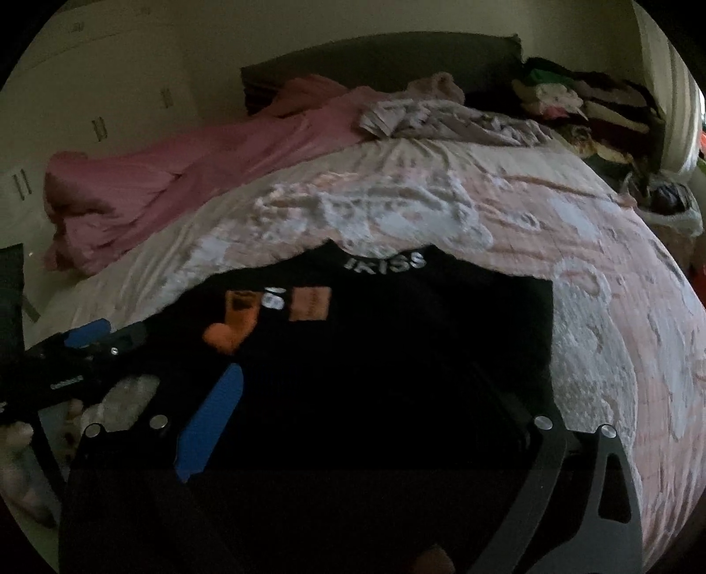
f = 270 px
Operator: Tell me if the spot at pixel x=367, y=188 is nearer to the camera than 90 centimetres. Answer yes or no.
Robot: Yes
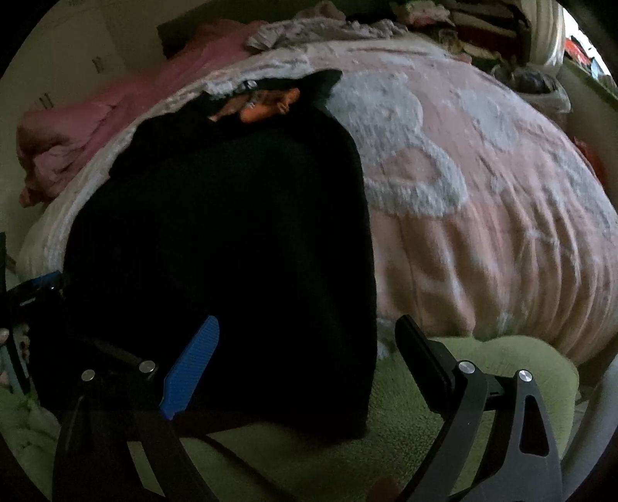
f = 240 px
Operator: Tell me if the spot at pixel x=399, y=98 is nearer to the camera than 34 centimetres. Answer yes or no.
Robot: Yes
